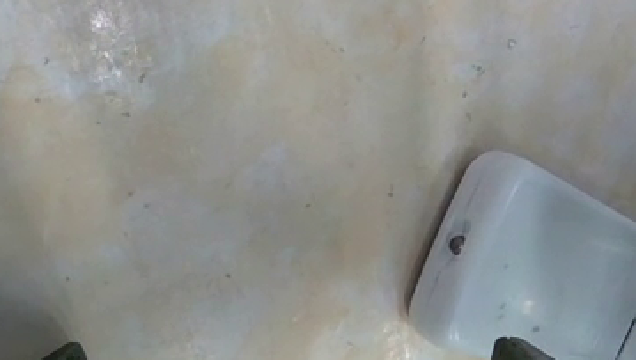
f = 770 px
<question>Depth estimate for the spot at pixel (259, 151), please. [mm]</question>
<answer>Maybe 164mm.</answer>
<question>Camera-to-spot at pixel (73, 194) range in mm?</question>
<answer>It's roughly 139mm from the lens.</answer>
<question>Estimate, in the real 3D scene, the distance from the spot at pixel (578, 309) to the spot at pixel (116, 325). [mm]</question>
<answer>About 147mm, straight-line.</answer>
<question>The spot at pixel (578, 309) — depth in mm?</question>
<answer>235mm or so.</answer>
